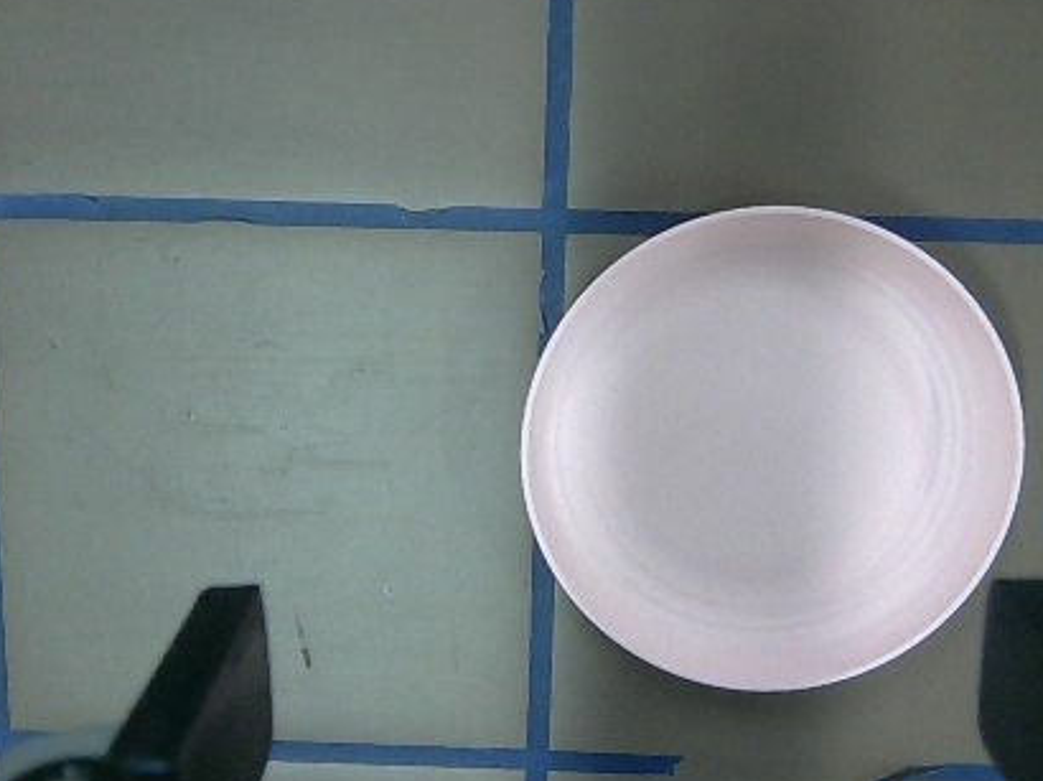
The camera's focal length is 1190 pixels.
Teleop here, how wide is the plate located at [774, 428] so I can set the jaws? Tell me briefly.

Side to side, the width of the plate located at [774, 428] is about 7.8 inches.

